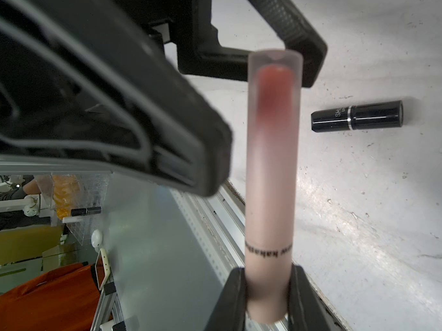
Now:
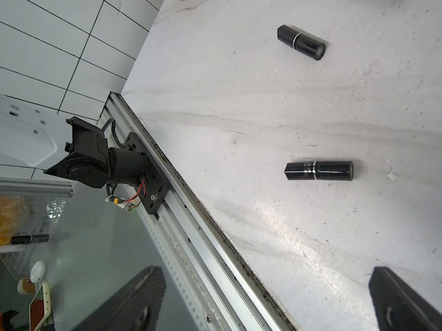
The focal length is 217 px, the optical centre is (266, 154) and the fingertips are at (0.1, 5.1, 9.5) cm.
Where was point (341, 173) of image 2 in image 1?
[386, 118]
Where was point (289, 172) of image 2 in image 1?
[315, 123]
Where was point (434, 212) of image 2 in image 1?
out of view
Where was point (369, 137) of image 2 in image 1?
[427, 75]
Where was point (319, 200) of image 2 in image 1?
[355, 165]
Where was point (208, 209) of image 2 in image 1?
[230, 180]
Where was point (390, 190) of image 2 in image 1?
out of view
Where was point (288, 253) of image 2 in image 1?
[318, 228]
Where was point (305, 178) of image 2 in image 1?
[337, 128]
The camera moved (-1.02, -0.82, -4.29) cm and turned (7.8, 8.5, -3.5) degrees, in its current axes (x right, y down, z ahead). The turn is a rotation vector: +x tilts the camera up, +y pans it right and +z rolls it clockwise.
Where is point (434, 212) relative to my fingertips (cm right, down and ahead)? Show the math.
In image 1: out of view, so can't triangulate
Estimated depth ≈ 19.6 cm
Right of the camera ≈ 15.2 cm
Down from the camera ≈ 4.8 cm
Offset = (right, down, depth) − fingertips = (15.2, 4.8, 19.6) − (0.1, 5.1, 9.5) = (15.1, -0.3, 10.1) cm
Would closing now pinch that exact spot? no
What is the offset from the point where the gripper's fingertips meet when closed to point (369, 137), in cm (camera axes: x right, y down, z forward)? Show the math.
In image 1: (427, 75)
Lens distortion: small, but non-square pixels can throw off triangulation
Estimated depth ≈ 23.7 cm
Right of the camera = (x − centre x) × depth ÷ focal length = (369 − 266) × 23.7 ÷ 217 = 11.2 cm
Down from the camera = (y − centre y) × depth ÷ focal length = (137 − 154) × 23.7 ÷ 217 = -1.9 cm
Offset = (right, down, depth) − fingertips = (11.2, -1.9, 23.7) − (0.1, 5.1, 9.5) = (11.1, -7.0, 14.2) cm
Would closing now pinch that exact spot? no
